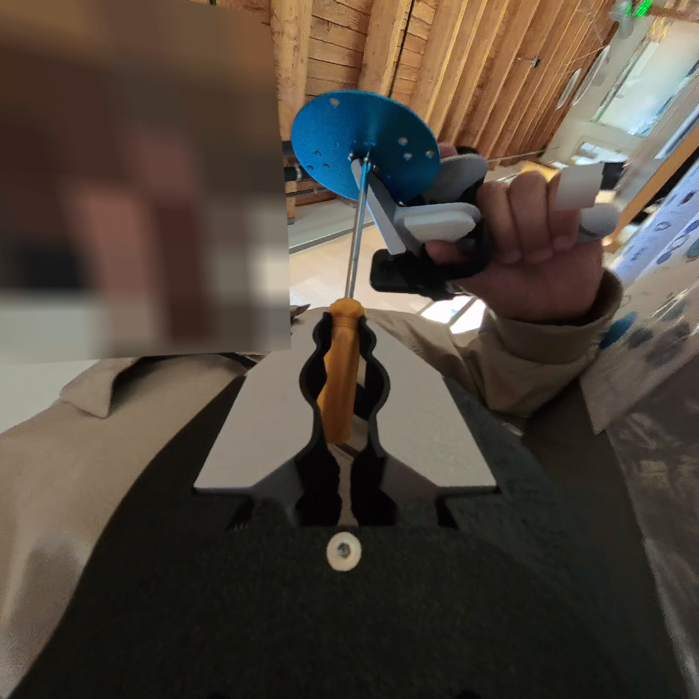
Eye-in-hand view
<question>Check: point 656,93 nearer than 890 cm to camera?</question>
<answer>Yep</answer>
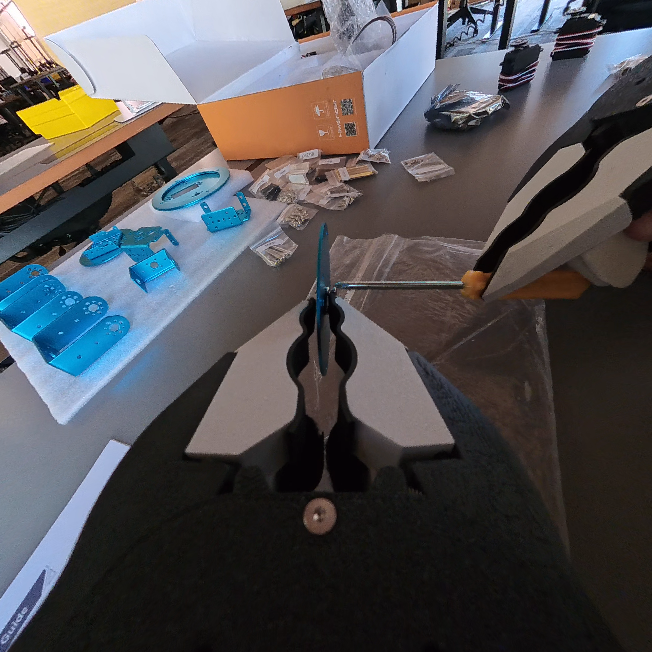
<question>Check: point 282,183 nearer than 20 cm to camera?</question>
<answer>Nope</answer>
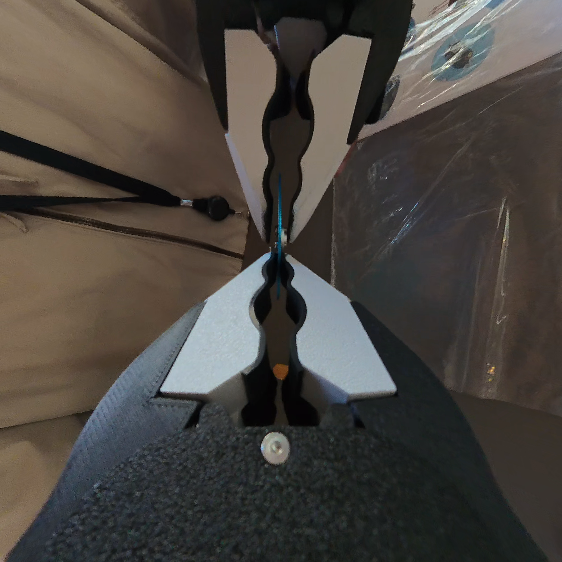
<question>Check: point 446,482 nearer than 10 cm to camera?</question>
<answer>Yep</answer>
